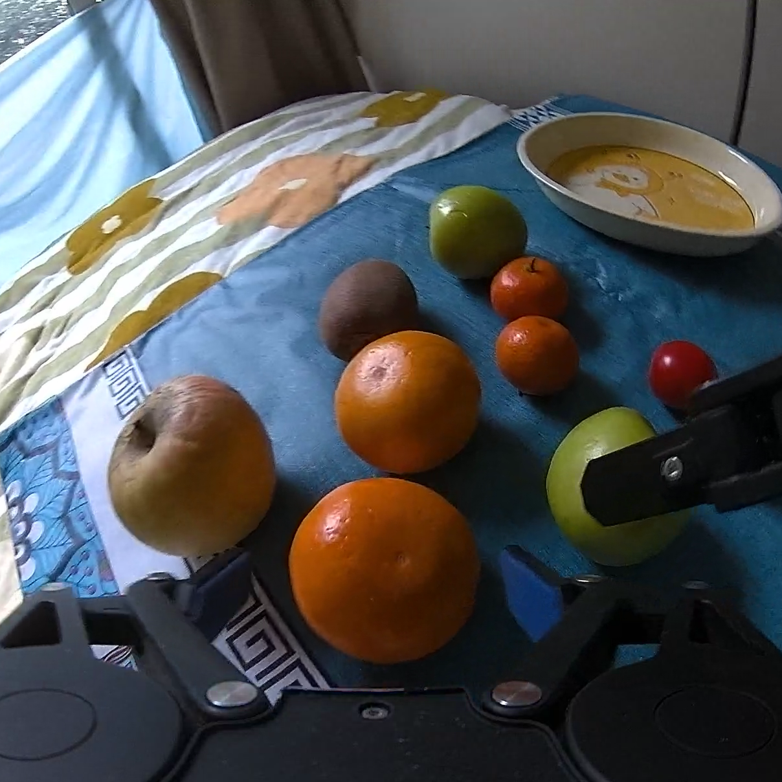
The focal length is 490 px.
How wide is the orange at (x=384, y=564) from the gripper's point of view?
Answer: 2.3 in
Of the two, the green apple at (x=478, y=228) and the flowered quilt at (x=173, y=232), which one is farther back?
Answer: the flowered quilt
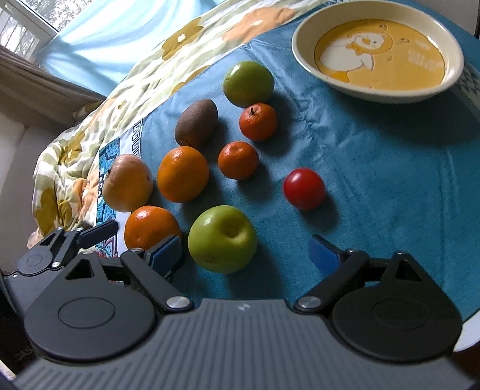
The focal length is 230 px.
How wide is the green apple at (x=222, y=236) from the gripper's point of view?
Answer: 2.0 in
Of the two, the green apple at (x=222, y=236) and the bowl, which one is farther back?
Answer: the bowl
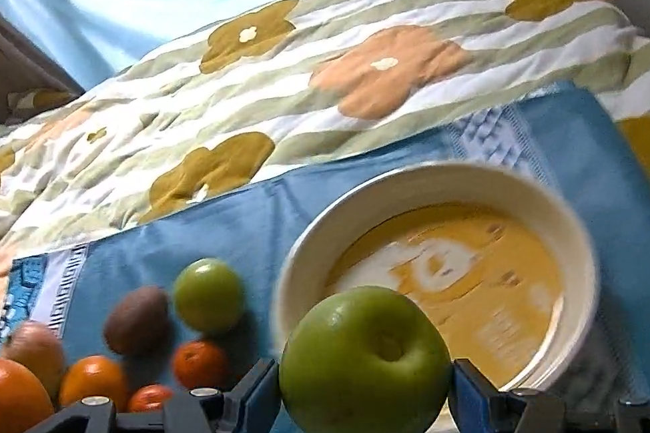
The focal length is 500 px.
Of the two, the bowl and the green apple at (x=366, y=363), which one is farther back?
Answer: the bowl
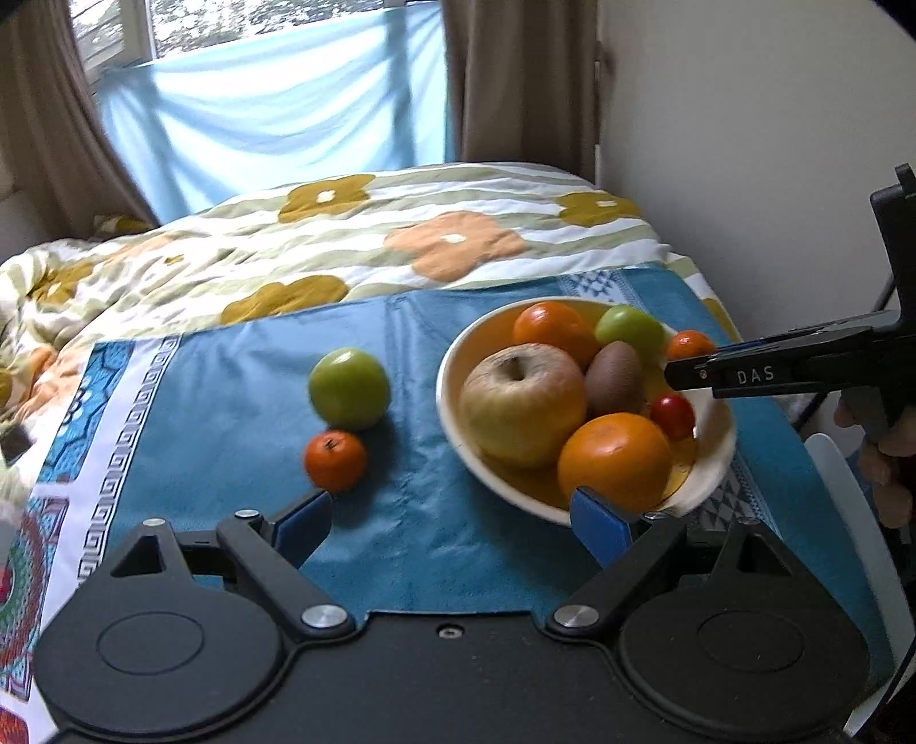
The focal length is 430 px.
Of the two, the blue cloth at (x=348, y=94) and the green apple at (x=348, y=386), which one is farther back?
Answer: the blue cloth
